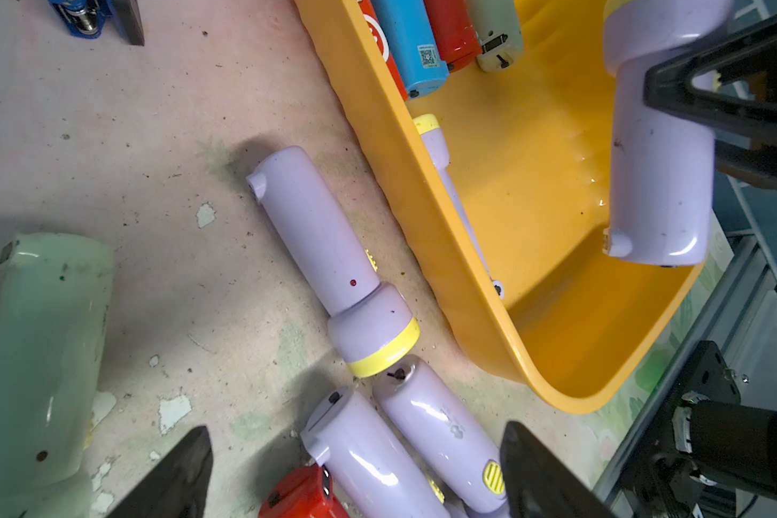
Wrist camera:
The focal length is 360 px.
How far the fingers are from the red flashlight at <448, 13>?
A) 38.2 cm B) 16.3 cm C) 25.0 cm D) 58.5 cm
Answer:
C) 25.0 cm
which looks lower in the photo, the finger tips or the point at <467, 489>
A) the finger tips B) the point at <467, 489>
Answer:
B) the point at <467, 489>
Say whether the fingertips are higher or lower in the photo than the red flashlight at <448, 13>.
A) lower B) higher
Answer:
A) lower
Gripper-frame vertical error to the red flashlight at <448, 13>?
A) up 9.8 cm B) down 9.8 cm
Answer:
A) up 9.8 cm
